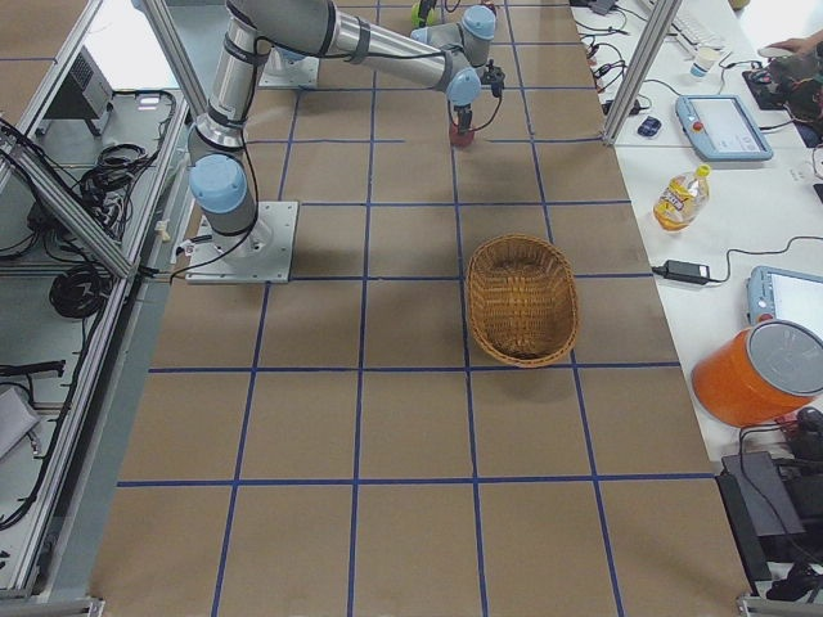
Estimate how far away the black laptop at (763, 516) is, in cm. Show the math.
Edges: (729, 527), (797, 504)
Physical span ≈ 13.5 cm
Span in pixels = √((797 − 729)² + (527 − 504)²) = 72 px
Focal length ≈ 470 px
Distance from the camera = focal length × physical span / span in pixels = 470 × 13.5 / 72 = 88.1 cm
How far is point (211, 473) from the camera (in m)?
0.953
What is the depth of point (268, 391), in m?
1.038
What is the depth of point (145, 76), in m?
2.811
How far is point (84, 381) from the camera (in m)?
1.746
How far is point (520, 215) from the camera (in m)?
1.274
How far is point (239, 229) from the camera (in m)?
1.110
